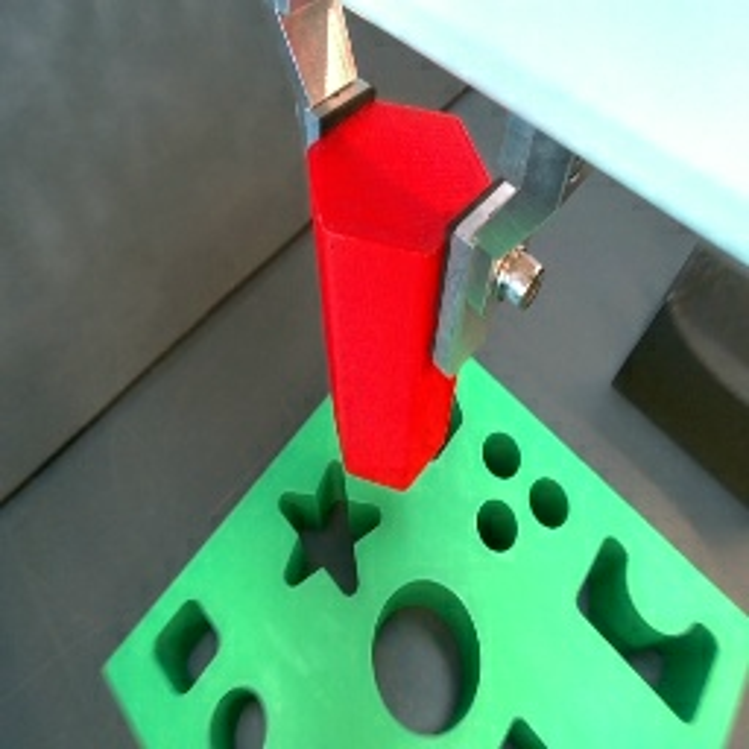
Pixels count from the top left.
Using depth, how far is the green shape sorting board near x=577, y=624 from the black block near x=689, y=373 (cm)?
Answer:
15.0
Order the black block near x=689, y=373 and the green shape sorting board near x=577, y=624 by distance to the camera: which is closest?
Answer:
green shape sorting board
